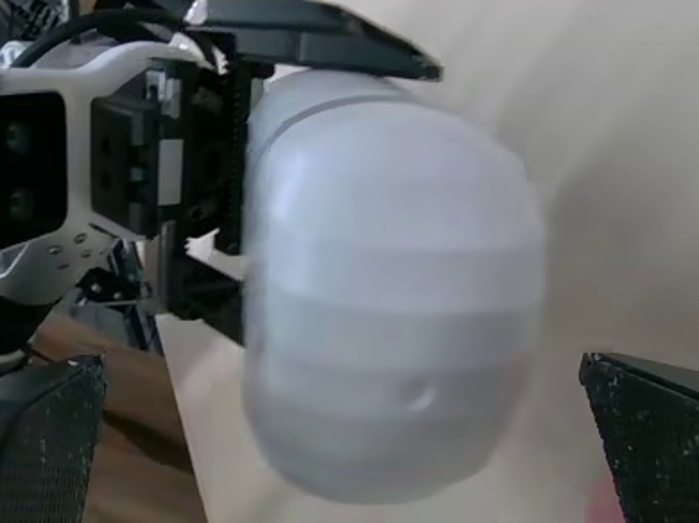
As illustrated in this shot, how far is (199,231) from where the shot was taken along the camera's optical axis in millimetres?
225

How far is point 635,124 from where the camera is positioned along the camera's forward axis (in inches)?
8.86

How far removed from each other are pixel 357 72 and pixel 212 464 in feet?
0.749

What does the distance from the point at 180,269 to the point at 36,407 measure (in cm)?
15.0

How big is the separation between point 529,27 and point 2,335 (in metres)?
0.278

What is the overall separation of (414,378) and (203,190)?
0.136m

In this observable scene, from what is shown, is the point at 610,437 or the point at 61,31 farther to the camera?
the point at 61,31

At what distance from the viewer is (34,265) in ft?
0.989

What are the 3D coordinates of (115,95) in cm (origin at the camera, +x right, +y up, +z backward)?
(-7.1, 5.0, -20.8)

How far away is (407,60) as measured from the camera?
0.537 feet

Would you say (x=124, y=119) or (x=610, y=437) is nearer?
(x=610, y=437)

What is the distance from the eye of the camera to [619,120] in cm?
23.1

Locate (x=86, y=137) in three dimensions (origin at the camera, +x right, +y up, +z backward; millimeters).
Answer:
(-79, 38, -207)

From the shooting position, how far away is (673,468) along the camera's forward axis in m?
0.082

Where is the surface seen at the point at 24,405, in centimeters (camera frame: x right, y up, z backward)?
(-3.4, -1.5, -6.9)

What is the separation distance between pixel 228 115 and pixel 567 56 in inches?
4.98

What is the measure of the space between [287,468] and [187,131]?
0.409ft

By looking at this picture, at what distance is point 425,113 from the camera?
118mm

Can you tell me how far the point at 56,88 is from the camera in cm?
19.6

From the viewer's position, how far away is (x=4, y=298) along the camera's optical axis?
1.041 ft
